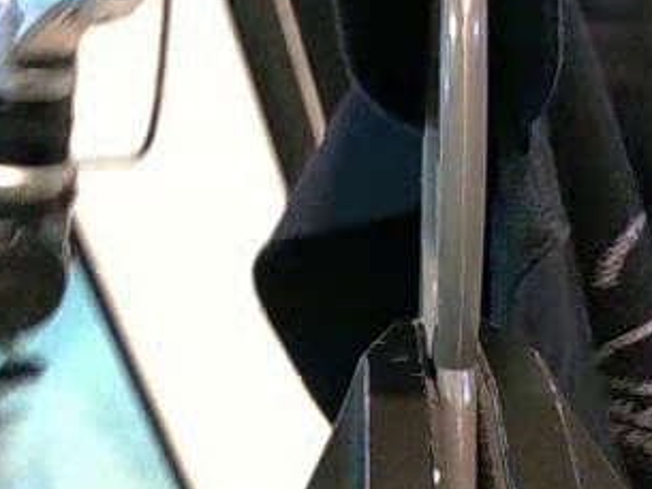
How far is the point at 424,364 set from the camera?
8.6 cm

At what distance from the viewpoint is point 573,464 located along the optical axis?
0.246ft

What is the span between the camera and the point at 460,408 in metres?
0.08

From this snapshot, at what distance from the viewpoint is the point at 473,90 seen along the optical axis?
81 mm

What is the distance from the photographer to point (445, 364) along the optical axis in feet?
0.28

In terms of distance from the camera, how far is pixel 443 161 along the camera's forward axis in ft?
0.27

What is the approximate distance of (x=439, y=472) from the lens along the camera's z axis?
0.08 metres

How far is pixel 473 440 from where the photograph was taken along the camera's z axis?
0.08 metres
